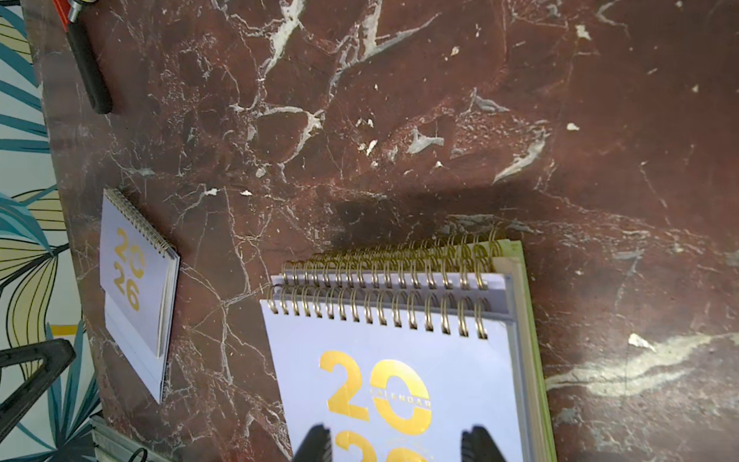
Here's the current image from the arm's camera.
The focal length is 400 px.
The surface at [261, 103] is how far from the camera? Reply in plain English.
Roughly 32.7cm from the viewpoint.
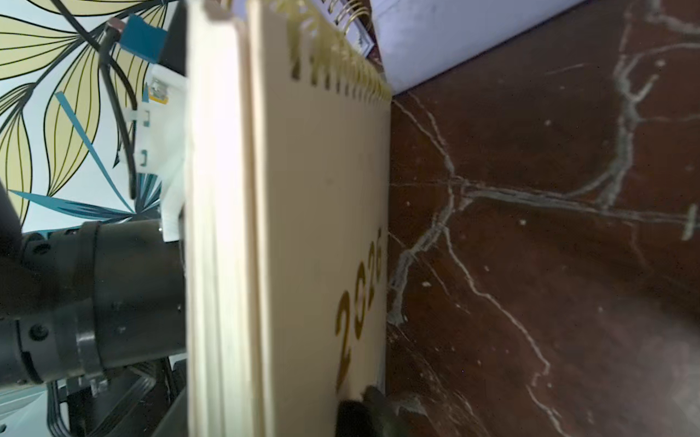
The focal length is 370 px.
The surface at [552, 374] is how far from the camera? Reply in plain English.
Roughly 15.1cm from the viewpoint.
